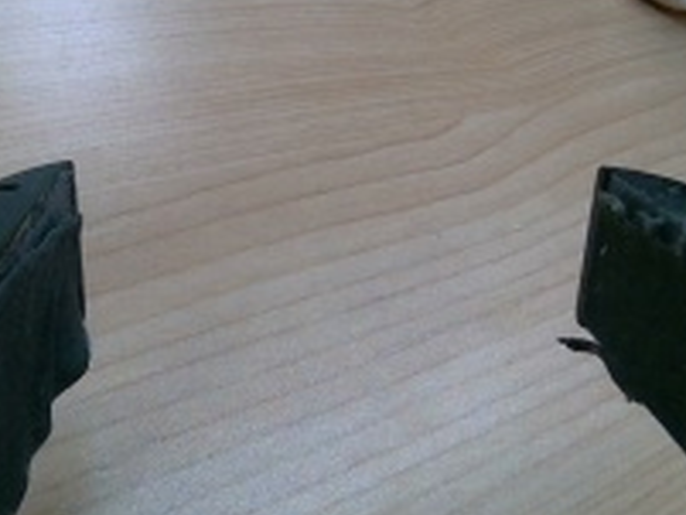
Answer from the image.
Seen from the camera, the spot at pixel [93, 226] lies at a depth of 5.6 inches.
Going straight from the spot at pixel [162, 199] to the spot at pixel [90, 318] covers 1.3 inches.
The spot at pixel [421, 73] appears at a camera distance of 8.0 inches.
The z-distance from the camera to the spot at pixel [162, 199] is 5.9 inches.
